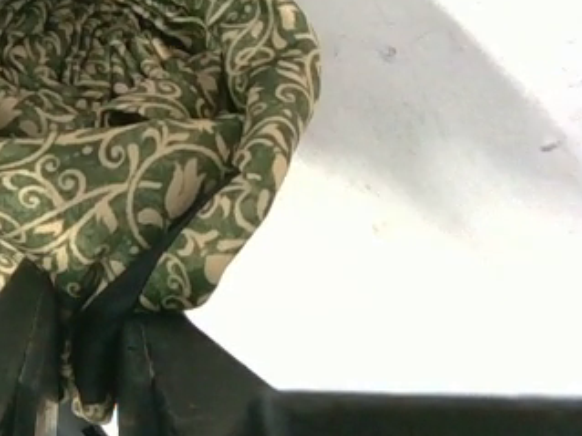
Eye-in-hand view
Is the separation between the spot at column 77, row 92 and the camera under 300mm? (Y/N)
Y
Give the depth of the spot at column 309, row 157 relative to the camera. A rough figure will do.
Its depth is about 208mm.
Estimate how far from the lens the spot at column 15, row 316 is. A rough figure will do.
Around 105mm.
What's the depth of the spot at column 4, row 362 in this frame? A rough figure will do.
Approximately 87mm.
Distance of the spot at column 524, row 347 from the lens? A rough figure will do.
About 207mm from the camera.
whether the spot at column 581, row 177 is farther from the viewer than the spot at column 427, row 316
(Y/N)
N
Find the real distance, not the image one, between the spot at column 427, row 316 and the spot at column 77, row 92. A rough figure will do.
About 118mm, straight-line.
